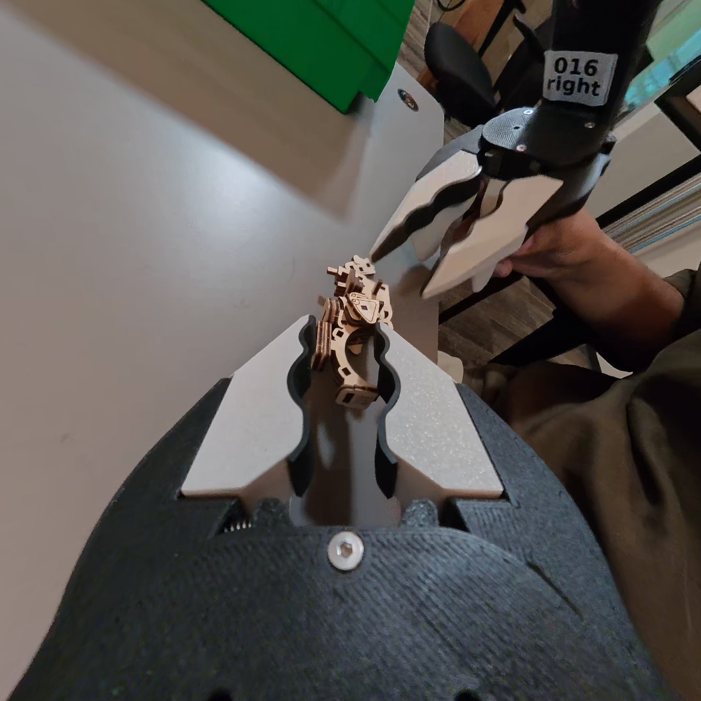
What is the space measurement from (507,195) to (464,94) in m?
1.610

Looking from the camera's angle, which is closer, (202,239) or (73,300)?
(73,300)

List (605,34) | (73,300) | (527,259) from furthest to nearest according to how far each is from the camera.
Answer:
(527,259) > (605,34) > (73,300)

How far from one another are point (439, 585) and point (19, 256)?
0.176 m

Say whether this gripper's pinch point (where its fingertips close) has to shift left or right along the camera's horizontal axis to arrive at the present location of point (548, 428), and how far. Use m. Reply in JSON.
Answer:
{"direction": "right", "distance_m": 0.163}

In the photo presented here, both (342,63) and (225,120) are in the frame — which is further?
(342,63)

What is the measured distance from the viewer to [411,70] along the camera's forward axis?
241.7 centimetres

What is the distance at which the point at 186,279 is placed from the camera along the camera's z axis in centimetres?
14.6

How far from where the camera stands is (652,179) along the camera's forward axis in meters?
2.006

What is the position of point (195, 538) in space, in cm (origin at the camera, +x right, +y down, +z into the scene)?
(-2.9, 3.5, 5.5)

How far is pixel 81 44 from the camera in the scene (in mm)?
162

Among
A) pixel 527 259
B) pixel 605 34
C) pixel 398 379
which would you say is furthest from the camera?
pixel 527 259

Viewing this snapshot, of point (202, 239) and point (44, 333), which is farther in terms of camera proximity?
point (202, 239)

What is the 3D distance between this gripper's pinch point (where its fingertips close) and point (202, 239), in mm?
92

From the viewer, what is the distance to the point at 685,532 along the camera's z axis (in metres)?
0.167

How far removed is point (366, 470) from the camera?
160mm

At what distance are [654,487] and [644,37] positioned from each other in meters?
0.253

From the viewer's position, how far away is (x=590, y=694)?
3.7cm

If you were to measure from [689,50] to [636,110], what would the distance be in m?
1.875

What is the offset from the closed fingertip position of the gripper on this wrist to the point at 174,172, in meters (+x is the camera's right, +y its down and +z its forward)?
(-0.098, -0.085, 0.012)

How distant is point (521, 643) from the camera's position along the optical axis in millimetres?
41

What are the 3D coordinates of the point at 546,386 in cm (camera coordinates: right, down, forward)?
(20.3, 3.7, 30.6)

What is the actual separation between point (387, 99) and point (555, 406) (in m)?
0.383

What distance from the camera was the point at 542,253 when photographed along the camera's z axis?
9.51 inches

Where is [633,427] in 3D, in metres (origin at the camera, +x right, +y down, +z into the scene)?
(0.211, 0.057, 0.219)

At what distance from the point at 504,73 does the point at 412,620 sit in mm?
2272

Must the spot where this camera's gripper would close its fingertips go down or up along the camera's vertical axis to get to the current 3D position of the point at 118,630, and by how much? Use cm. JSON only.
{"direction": "down", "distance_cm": 5.4}
